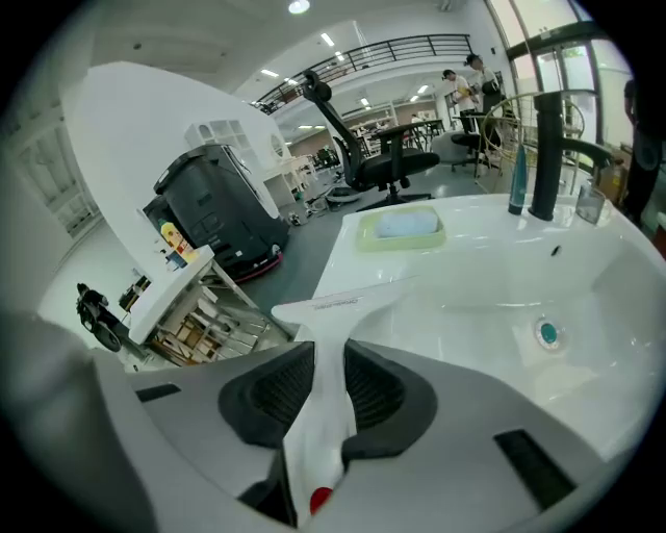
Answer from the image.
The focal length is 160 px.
> Compare the depth of the spot at 213,152 and the spot at 229,168. Which is farther?
The spot at 229,168.
> What's the depth of the spot at 325,156 in this frame?
5211 millimeters.
> Please report the distance between the lens and the spot at 388,279.
154 millimeters.
> Which is closer: the spot at 301,182, the spot at 454,211?
The spot at 454,211.
> The spot at 229,168 is how far from the spot at 454,211?
1321 millimeters.
> Tell me the distance from the camera to the spot at 317,160.
5366 millimeters.
